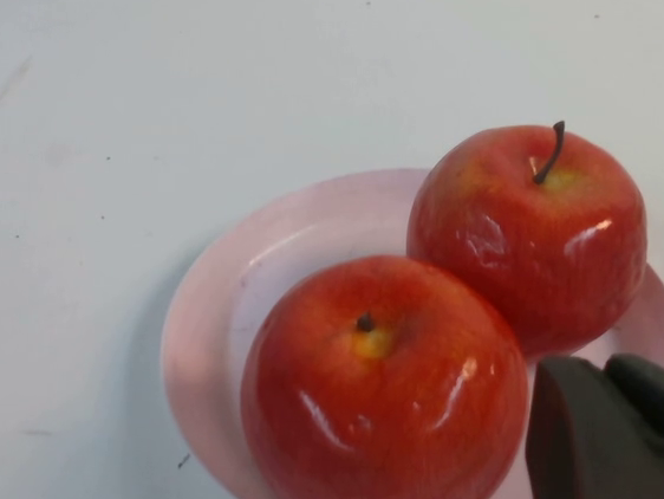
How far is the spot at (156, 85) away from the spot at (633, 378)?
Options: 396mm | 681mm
396mm
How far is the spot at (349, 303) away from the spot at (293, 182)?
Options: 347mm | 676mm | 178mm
178mm
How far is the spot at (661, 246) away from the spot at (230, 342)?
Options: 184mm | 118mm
184mm
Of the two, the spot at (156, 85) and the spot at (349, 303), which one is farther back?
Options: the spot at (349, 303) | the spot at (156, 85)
the spot at (156, 85)
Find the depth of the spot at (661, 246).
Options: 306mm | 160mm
306mm
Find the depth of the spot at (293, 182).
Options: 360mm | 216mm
360mm
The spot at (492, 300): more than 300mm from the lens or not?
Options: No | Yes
No
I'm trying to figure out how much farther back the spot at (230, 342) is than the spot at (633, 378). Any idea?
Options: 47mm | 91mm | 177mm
177mm
